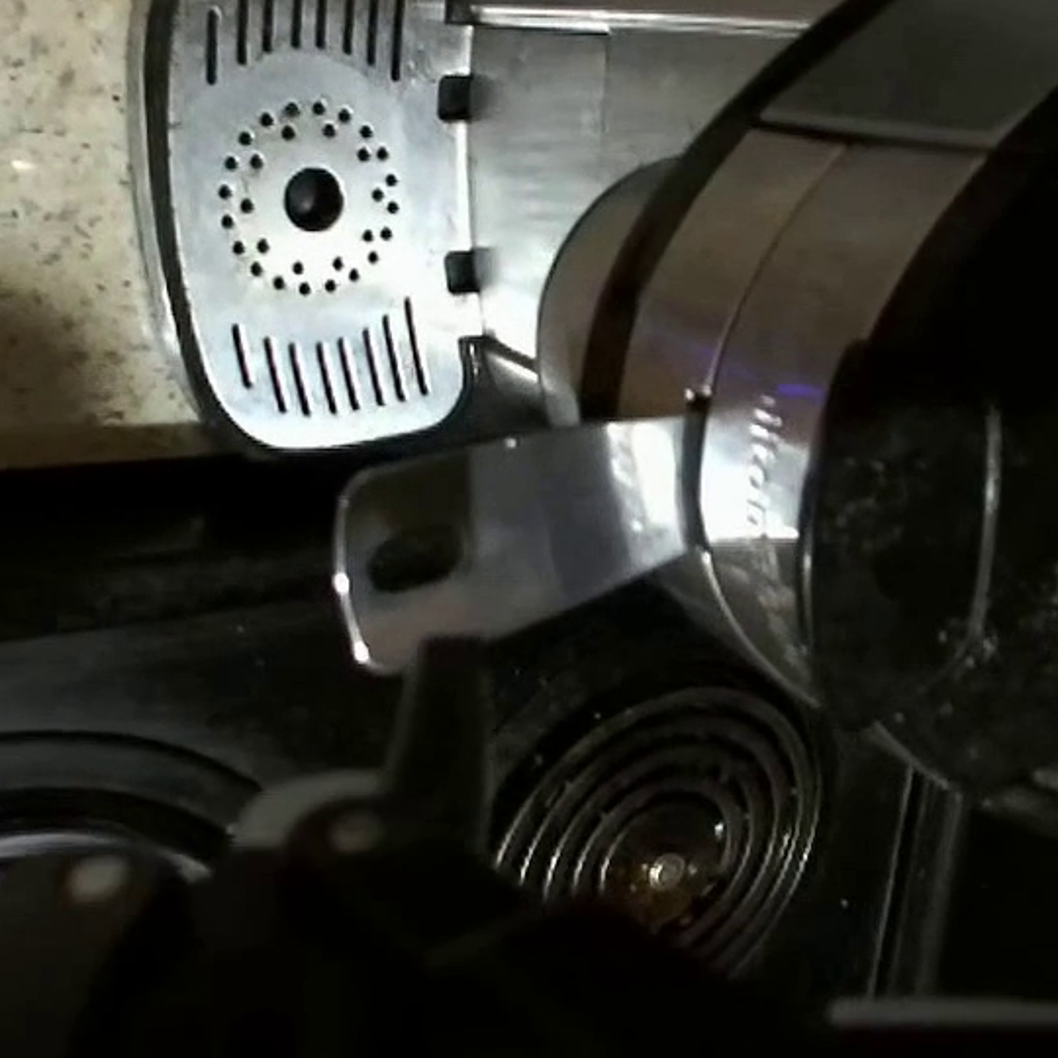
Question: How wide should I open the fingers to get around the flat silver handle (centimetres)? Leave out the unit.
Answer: 2.5

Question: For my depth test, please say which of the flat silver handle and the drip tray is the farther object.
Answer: drip tray

